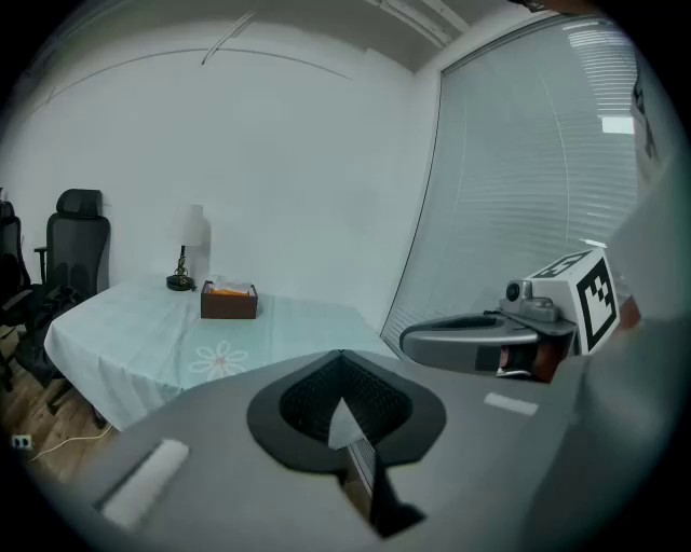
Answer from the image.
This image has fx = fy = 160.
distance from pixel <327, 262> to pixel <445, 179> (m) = 0.695
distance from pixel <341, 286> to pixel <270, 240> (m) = 0.466
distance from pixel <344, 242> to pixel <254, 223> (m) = 0.477
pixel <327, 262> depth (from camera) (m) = 0.887
